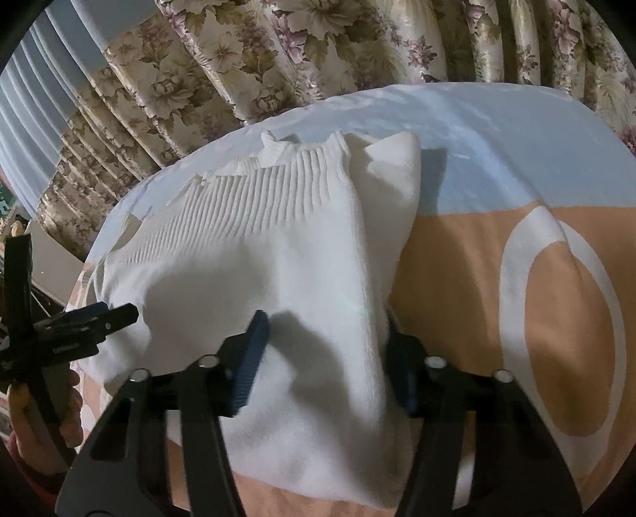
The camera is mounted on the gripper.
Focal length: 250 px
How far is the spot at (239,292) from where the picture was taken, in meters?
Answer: around 0.149 m
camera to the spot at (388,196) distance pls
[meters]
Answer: around 0.141 m
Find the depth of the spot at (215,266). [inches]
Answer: around 6.6 in
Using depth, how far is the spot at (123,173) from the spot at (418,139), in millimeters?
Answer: around 1047 mm
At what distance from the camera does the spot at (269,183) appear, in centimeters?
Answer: around 19.2 cm
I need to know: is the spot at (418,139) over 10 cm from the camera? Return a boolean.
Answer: true
